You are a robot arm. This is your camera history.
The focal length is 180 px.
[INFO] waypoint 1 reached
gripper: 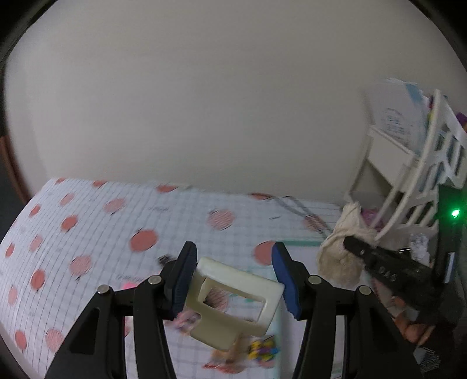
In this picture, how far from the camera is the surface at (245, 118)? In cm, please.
46.5 centimeters.

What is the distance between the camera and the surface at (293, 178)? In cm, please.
57.4 centimeters.

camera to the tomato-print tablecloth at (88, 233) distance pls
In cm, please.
36.2 centimeters.

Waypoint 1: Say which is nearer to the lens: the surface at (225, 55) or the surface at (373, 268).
The surface at (373, 268).

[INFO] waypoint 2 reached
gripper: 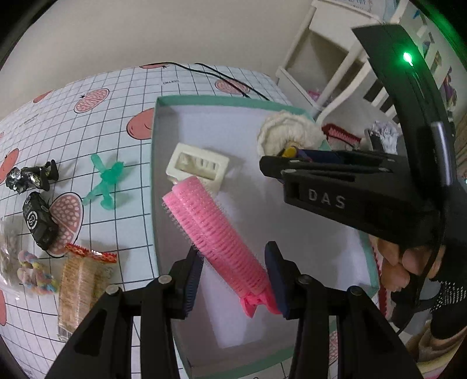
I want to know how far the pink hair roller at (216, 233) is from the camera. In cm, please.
10.0 centimeters.

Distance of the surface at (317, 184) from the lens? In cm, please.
7.8 centimeters.

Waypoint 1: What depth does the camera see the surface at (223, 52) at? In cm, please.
34.5 centimeters.

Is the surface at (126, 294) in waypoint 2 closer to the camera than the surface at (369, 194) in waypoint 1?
Yes.

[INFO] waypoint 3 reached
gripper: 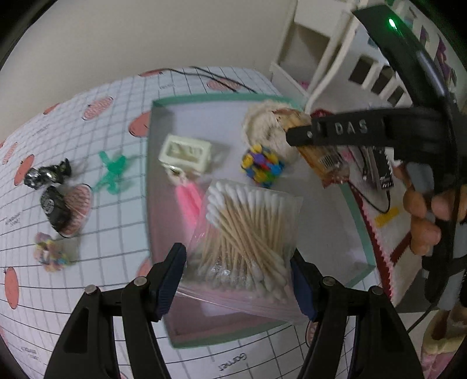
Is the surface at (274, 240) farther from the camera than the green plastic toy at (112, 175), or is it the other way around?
The green plastic toy at (112, 175).

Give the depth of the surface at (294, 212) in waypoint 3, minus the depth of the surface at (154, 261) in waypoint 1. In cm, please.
-22.6 centimeters.

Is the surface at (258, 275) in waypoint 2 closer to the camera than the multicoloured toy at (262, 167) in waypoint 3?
Yes.

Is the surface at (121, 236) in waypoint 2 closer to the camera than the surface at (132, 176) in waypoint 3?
Yes.

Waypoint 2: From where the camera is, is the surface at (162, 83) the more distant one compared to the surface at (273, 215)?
Yes.

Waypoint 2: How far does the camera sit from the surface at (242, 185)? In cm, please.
18.9 centimeters.

